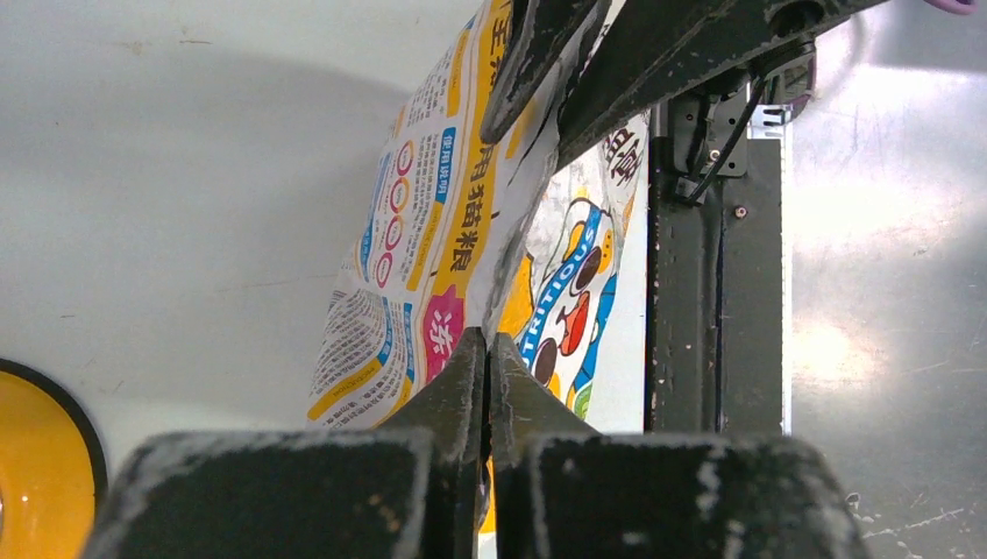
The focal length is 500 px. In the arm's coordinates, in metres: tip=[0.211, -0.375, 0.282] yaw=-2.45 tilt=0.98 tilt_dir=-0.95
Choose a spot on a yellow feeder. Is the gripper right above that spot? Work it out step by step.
Yellow feeder: at (52, 462)
Spot straight below the gripper: (462, 332)
Offset right in the picture ≈ -0.293 m
Offset up in the picture ≈ -0.091 m
Picture right, in the arm's axes = (cos(yaw), sin(yaw)) = (cos(-2.45), sin(-2.45)) = (-0.770, -0.638)
Picture up, in the arm's axes = (-sin(yaw), cos(yaw)) = (0.638, -0.770)
Move = offset right × picture right + offset up × picture up = -0.293 × (-0.770, -0.638) + (-0.091) × (0.638, -0.770) = (0.168, 0.257) m
Goal = tip + move = (0.211, -0.375) + (0.168, 0.257) = (0.379, -0.118) m
Distance to move = √(0.168² + 0.257²) = 0.307 m
Lined up (within 0.02 m)? 0.307 ≥ 0.02, so no
